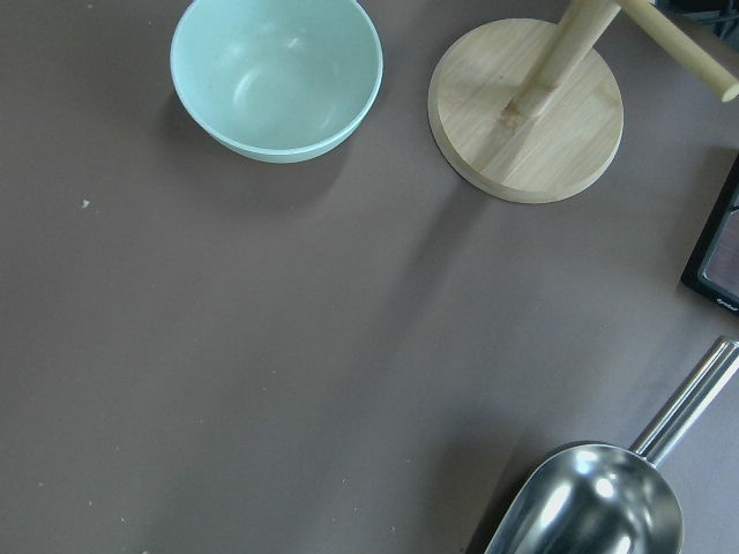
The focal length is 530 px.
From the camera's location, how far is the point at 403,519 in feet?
1.113

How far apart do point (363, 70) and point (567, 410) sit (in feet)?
0.880

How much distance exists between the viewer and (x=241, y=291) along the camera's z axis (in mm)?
362

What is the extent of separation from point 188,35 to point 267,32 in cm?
6.0

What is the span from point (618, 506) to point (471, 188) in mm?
230

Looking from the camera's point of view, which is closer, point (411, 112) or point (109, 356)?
point (109, 356)

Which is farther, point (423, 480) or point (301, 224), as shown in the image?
point (301, 224)

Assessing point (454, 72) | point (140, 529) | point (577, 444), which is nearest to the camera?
point (140, 529)

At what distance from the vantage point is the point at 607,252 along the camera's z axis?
0.391m

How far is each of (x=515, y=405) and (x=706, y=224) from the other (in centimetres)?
20.4

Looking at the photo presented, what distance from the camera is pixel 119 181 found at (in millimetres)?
372

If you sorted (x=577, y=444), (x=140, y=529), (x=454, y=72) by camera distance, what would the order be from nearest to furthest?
(x=140, y=529) < (x=577, y=444) < (x=454, y=72)

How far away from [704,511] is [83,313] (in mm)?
433

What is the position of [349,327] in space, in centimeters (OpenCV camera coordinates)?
(-1.4, 3.5, 36.3)

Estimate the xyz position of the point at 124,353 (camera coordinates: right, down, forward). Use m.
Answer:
(-0.160, 0.051, 0.347)

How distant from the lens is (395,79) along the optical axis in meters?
0.408

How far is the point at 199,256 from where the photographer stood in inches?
14.37

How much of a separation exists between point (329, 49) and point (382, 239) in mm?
140

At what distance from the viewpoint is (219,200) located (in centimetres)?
37.5

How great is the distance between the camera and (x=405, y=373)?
360mm

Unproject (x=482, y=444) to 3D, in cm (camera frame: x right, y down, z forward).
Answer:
(7.4, 11.2, 35.3)

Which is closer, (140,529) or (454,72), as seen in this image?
(140,529)

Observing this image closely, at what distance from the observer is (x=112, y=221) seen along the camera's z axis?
1.200ft
